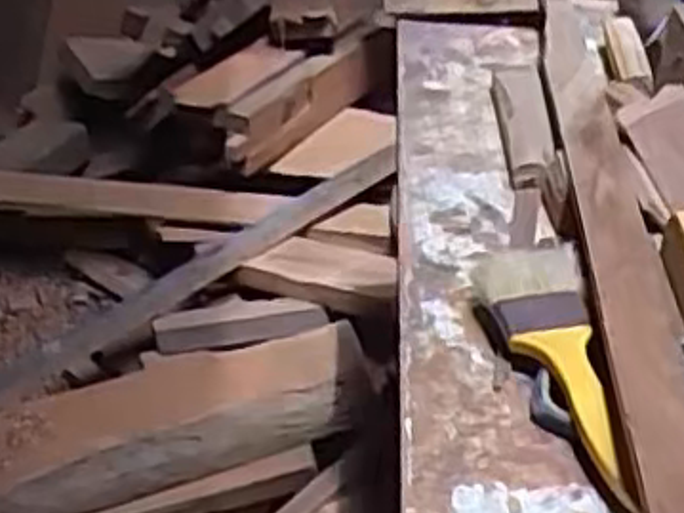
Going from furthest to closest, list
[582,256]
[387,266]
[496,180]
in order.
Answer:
[387,266], [496,180], [582,256]

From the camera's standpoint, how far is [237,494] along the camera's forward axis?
137.3cm

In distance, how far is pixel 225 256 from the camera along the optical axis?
1.653m

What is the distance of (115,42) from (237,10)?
26.2 cm

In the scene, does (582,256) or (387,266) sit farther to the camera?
(387,266)

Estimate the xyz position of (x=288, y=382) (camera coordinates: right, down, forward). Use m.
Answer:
(-0.070, 0.166, 1.448)

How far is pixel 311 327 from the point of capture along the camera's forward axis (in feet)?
4.974

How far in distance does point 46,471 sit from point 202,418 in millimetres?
205

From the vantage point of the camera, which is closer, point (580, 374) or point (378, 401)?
point (580, 374)

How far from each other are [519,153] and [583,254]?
0.138 metres

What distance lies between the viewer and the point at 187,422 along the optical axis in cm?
140.0

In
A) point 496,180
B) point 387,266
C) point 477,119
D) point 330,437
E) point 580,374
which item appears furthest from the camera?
point 387,266

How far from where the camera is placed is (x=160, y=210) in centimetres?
178.0

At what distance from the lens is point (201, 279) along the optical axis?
1.625 m

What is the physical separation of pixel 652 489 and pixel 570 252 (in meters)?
0.179

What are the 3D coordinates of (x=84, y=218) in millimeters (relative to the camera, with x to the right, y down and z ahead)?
(-421, -62, 1824)

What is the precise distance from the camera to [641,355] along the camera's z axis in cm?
48.9

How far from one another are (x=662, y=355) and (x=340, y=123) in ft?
4.748

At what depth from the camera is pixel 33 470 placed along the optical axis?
4.512 feet

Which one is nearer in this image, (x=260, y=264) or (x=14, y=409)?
(x=14, y=409)

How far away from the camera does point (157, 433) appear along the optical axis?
1.399 m

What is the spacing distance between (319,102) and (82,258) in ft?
1.591

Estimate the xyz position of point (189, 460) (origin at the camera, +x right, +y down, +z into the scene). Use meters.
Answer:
(-0.193, 0.258, 1.385)
